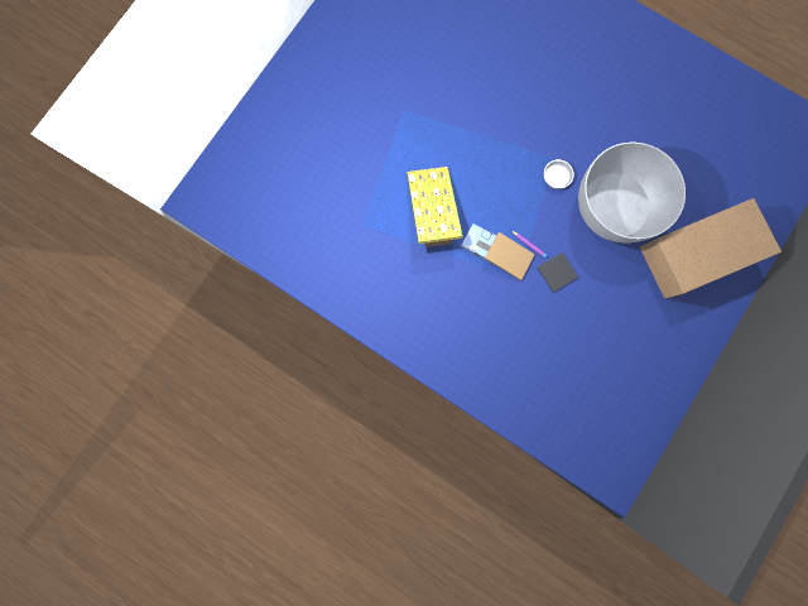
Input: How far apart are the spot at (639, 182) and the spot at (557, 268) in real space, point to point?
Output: ~28.7 cm
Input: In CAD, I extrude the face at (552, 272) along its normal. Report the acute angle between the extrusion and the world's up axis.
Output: ~0 degrees
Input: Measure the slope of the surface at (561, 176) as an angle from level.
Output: ~1 degree
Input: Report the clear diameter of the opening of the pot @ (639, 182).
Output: ~21.0 cm
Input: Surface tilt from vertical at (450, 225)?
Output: ~70 degrees
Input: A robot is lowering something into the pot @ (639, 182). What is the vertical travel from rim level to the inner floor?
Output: ~10.4 cm
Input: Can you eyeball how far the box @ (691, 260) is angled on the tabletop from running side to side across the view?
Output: ~23 degrees
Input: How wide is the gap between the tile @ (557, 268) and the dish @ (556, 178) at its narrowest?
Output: ~15.0 cm
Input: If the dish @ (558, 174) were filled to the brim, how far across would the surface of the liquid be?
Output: ~6.5 cm
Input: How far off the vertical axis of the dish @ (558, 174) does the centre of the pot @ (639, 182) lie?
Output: ~15.2 cm
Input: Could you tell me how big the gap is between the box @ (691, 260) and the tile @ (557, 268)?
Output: ~16.4 cm
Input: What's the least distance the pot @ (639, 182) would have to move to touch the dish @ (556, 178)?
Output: ~2.6 cm
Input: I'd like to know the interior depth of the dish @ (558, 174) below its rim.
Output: ~1.2 cm
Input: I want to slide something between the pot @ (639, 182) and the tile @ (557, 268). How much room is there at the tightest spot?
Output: ~8.0 cm
